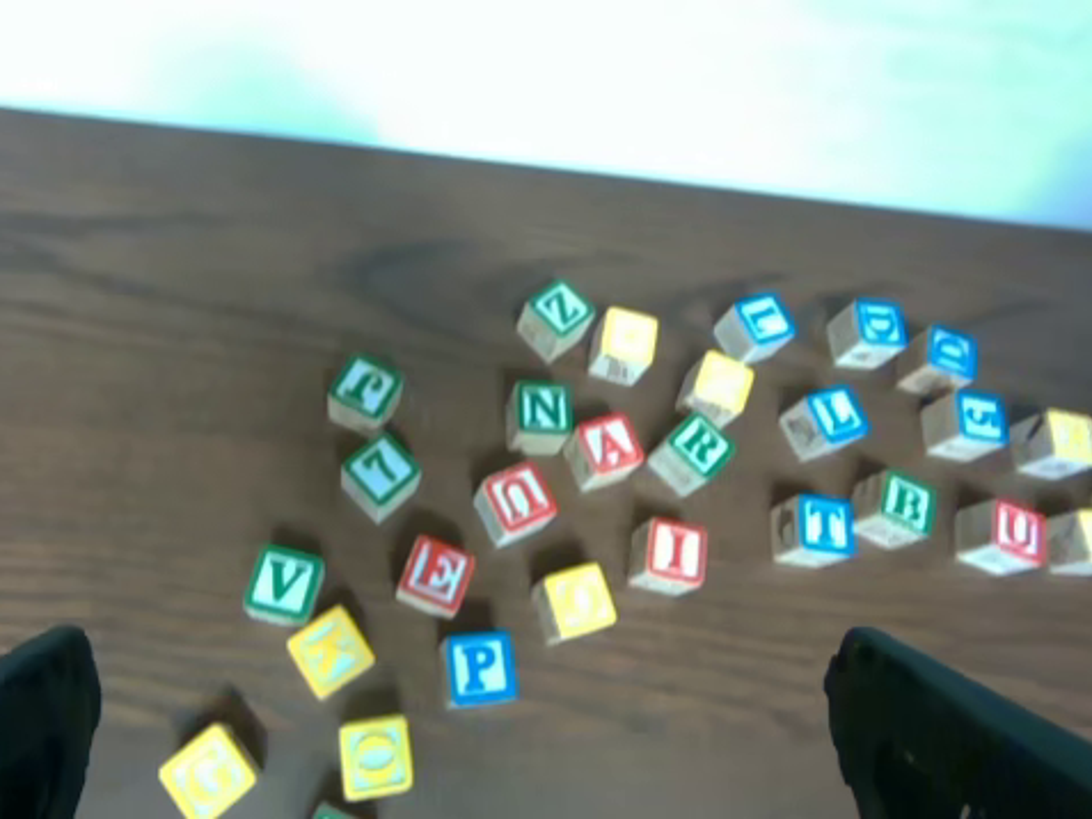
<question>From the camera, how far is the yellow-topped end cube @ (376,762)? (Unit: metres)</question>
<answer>0.322 metres</answer>
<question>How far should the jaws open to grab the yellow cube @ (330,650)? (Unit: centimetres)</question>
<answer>3.1 centimetres</answer>
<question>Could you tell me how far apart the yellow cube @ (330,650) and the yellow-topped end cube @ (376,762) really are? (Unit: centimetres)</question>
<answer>5.2 centimetres</answer>
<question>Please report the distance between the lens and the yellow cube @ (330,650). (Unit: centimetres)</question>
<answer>33.6 centimetres</answer>
